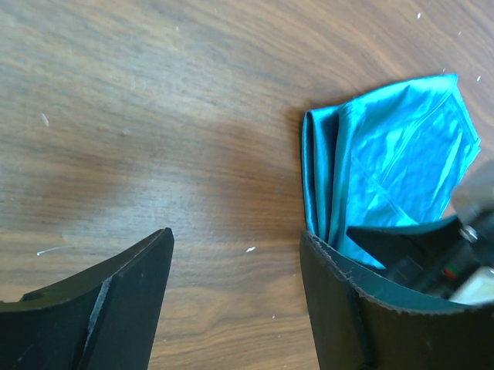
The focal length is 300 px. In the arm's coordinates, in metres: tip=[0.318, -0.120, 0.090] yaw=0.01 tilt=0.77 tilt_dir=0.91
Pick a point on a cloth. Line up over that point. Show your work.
Cloth: at (388, 153)
Going straight down, the gripper lands at: (181, 196)
Gap right in the picture: about 0.232 m
Gap up in the picture: about 0.013 m
Picture right, in the arm's axes = (cos(yaw), sin(yaw)) = (cos(0.01), sin(0.01)) = (1.000, 0.010)
Picture up, in the arm's axes = (-sin(yaw), cos(yaw)) = (-0.010, 1.000)
Move = gap right * picture right + gap up * picture up = 0.232 * (1.000, 0.010) + 0.013 * (-0.010, 1.000) = (0.232, 0.015) m
New position = tip + move = (0.318, -0.120) + (0.232, 0.015) = (0.550, -0.105) m
Length of the move = sqrt(0.232^2 + 0.015^2) = 0.232 m
Lined up before moving (within 0.02 m)? 0.232 >= 0.02, so no
